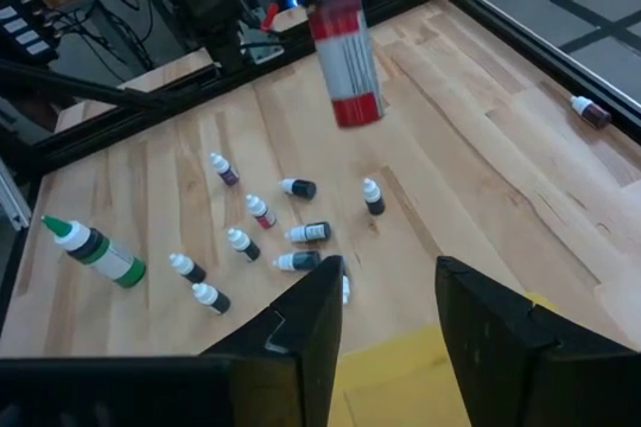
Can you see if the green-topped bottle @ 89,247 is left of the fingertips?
yes

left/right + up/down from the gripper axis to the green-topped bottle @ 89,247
284 millimeters to the left and 115 millimeters down

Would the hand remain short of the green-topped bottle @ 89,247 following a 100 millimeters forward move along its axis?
yes

